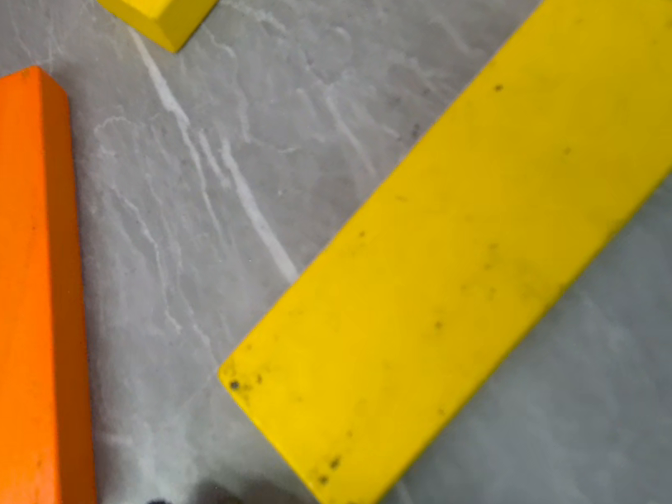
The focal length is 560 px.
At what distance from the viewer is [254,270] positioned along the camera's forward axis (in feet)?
0.364

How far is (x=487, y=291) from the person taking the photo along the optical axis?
93mm

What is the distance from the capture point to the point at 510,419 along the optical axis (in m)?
0.102

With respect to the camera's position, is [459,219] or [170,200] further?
[170,200]

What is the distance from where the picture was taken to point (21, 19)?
0.133m

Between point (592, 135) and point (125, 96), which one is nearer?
point (592, 135)

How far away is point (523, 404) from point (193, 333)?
58 mm

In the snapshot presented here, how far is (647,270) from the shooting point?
0.348 feet

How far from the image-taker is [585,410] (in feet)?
0.334

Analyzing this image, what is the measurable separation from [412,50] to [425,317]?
5.4cm

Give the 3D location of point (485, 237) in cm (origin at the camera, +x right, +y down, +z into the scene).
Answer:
(2.1, -0.2, 9.5)

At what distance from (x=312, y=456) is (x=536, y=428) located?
37 mm

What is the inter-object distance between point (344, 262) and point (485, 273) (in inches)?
0.82

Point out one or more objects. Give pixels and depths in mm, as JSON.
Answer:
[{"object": "orange bar", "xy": [9, 313], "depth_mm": 100}]

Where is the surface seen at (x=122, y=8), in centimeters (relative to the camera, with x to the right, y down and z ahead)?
(-4.9, -5.3, 11.8)

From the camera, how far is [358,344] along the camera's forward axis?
0.092 m

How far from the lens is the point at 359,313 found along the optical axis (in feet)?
0.306
